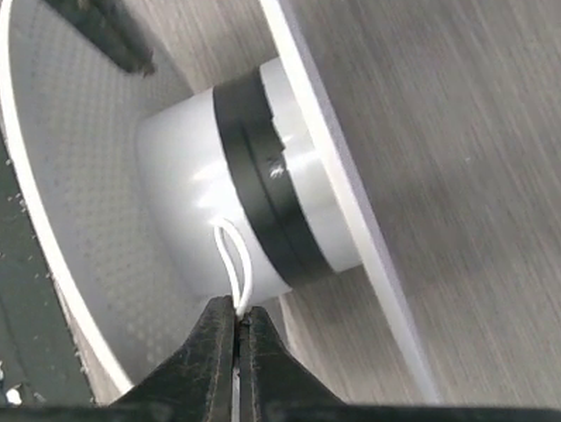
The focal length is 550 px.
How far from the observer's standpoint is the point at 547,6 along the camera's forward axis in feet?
0.95

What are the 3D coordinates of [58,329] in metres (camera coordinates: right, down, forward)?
(-0.139, 0.074, 0.333)

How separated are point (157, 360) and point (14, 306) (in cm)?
24.1

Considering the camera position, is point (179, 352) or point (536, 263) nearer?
point (179, 352)

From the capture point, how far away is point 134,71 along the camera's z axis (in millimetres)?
107

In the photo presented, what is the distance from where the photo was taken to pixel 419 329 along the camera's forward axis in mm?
293

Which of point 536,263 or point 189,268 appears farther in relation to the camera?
point 536,263

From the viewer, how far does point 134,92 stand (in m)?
0.19

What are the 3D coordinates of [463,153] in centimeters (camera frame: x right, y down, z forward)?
(9.4, -2.9, 29.3)

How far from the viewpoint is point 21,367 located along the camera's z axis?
1.103 ft

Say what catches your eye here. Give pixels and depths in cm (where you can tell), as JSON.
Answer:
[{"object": "spool", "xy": [196, 179], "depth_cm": 17.7}, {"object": "cable", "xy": [233, 254]}]

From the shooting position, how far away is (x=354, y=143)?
0.997ft

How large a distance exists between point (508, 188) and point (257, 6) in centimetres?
16.8

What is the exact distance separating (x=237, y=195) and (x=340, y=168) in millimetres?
66

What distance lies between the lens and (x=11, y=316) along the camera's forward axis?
339 mm

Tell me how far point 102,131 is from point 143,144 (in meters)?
0.02

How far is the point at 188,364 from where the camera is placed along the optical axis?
0.314 ft
